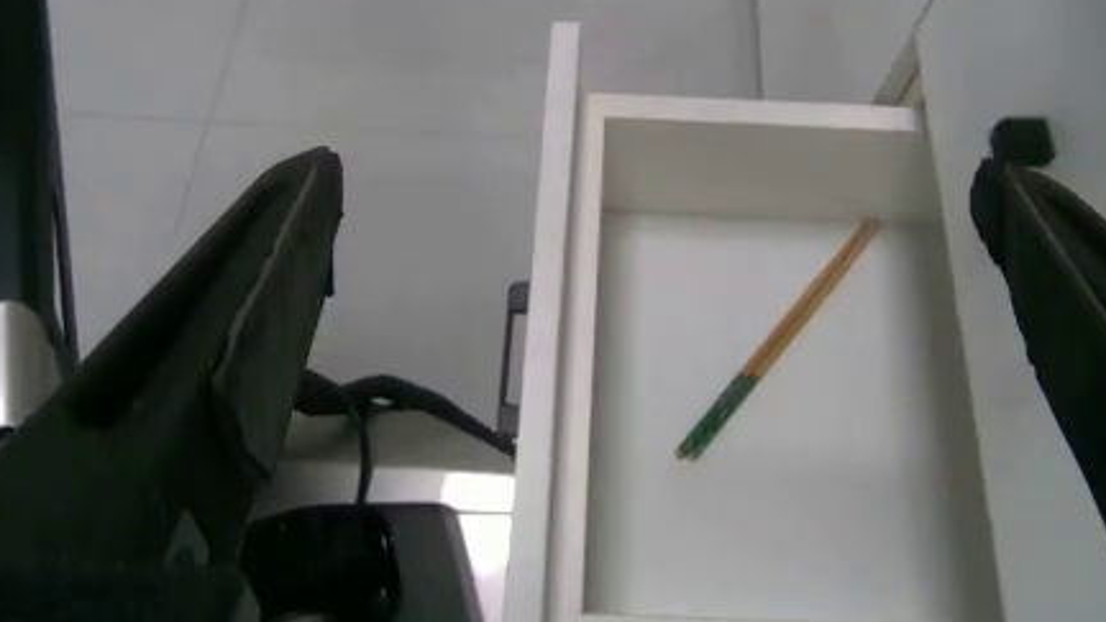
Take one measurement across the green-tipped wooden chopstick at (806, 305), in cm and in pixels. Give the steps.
True size ~ 23.5 cm
Endpoints: (681, 460), (876, 220)
Size in the image = sqrt((876 - 681)**2 + (460 - 220)**2) = 309 px
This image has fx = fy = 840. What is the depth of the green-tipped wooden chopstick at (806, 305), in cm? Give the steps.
Depth = focal length * true size / size in the image = 840 * 23.5 / 309 = 63.9 cm
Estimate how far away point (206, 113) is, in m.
1.18
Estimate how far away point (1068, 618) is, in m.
0.34
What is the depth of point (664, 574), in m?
0.55
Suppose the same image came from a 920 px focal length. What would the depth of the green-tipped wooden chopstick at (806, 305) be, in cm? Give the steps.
Depth = focal length * true size / size in the image = 920 * 23.5 / 309 = 70.0 cm
